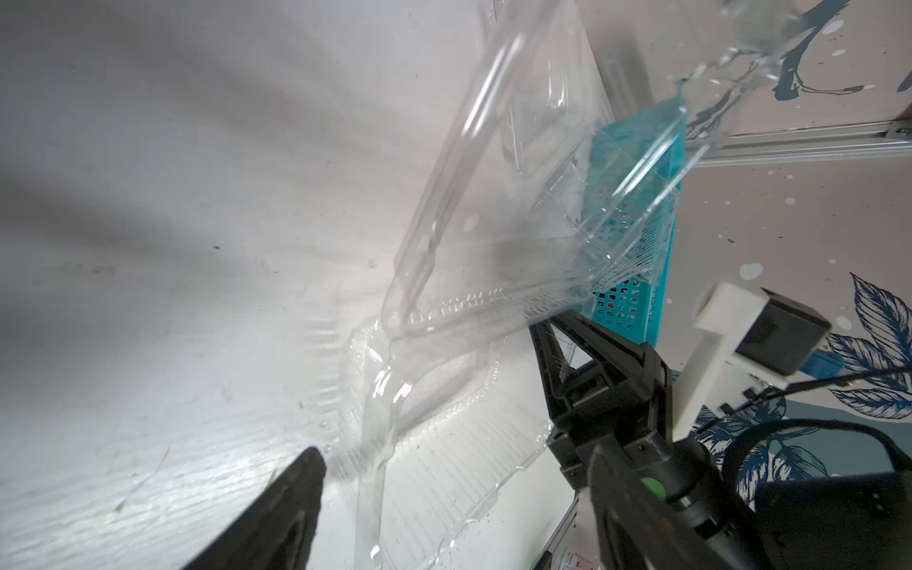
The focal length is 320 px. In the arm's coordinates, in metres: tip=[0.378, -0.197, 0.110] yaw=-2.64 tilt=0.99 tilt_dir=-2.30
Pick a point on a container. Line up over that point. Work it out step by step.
Container: pixel (375, 443)
Where the gripper would land: (288, 373)
Gap right in the image ≈ 0.048 m
Gap up in the image ≈ -0.063 m
Image right, in the arm's axes = (cos(yaw), sin(yaw)) = (cos(-2.64), sin(-2.64)) = (-0.877, -0.481)
Image up, in the arm's axes = (-sin(yaw), cos(yaw)) = (0.481, -0.877)
Move = gap right · image right + gap up · image up = 0.048 · (-0.877, -0.481) + (-0.063) · (0.481, -0.877) = (-0.072, 0.032) m
Target = tip + move = (0.378, -0.197) + (-0.072, 0.032) = (0.306, -0.165) m
Distance to move = √((-0.072)² + 0.032²) = 0.079 m
Already lined up (within 0.02 m)? 0.079 ≥ 0.02, so no
